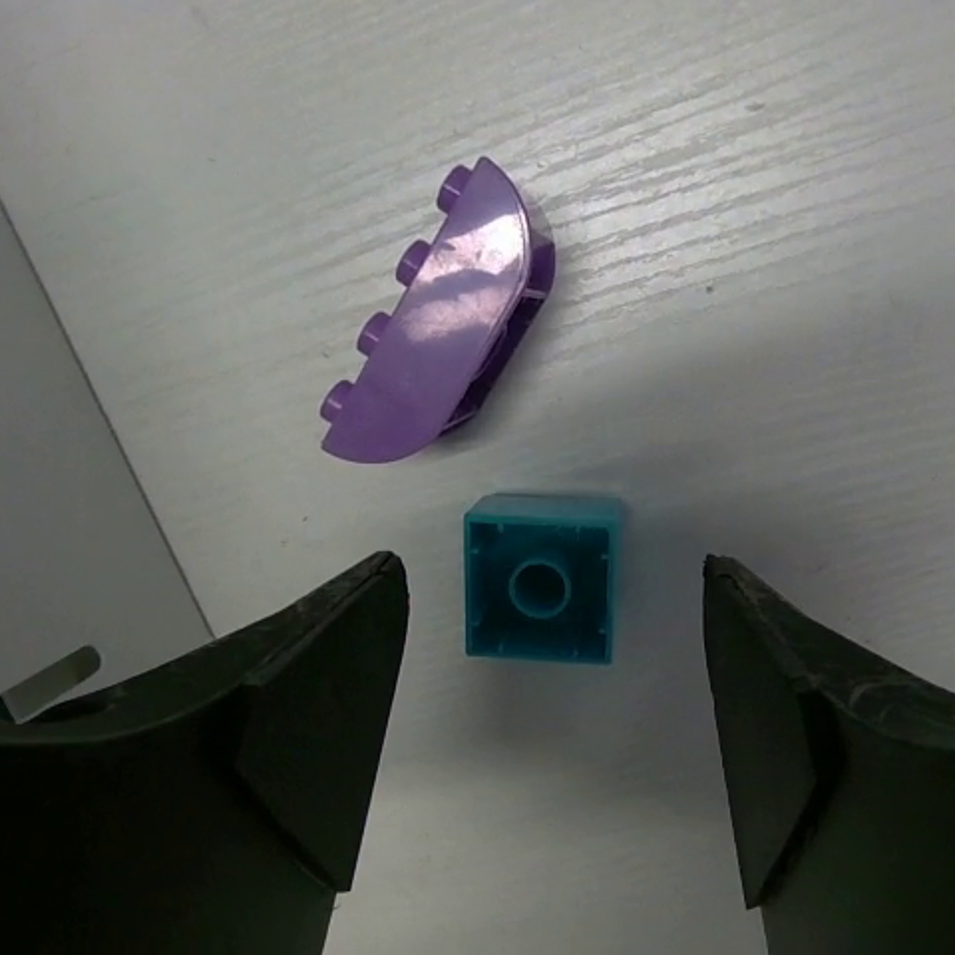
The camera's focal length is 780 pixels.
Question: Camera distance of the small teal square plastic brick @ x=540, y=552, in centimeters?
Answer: 16.4 centimeters

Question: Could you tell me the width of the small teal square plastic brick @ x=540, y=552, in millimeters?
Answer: 32 millimeters

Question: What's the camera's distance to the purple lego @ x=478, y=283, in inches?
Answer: 5.6 inches

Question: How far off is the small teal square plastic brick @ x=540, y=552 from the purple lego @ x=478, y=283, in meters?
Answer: 0.056 meters

